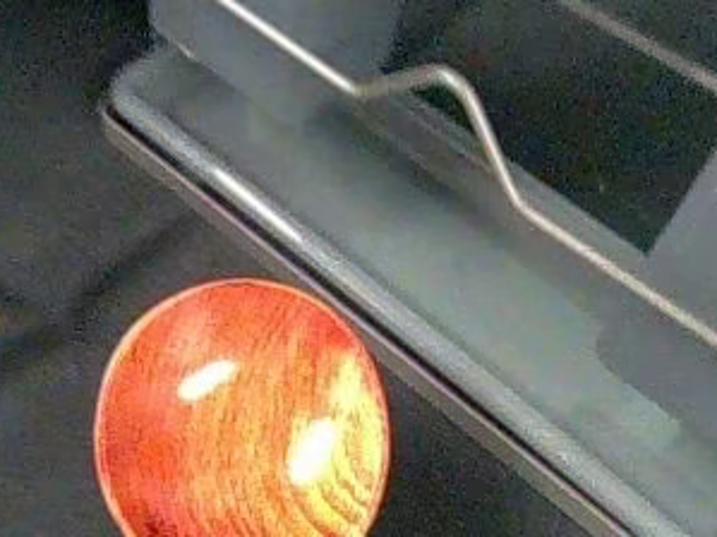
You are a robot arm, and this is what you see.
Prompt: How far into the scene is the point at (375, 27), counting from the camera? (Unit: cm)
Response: 26.0 cm.

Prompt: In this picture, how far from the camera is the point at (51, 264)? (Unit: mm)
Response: 274 mm.

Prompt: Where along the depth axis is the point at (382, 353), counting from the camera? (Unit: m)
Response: 0.268 m.

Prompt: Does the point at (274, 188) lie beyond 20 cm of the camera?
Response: Yes.

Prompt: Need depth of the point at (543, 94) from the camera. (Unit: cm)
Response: 34.3 cm.

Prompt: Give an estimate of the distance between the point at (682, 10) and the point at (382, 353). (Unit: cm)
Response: 19.5 cm.

